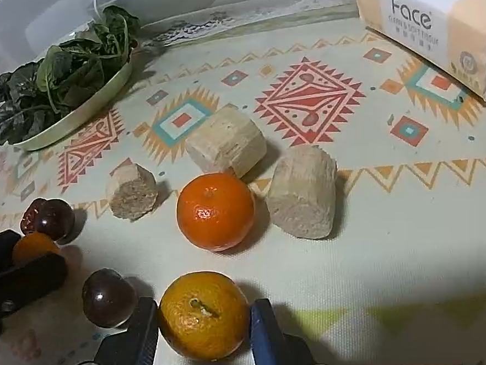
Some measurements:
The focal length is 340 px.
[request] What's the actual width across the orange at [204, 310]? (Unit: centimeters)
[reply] 3.0
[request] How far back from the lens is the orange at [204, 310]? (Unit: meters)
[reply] 0.108
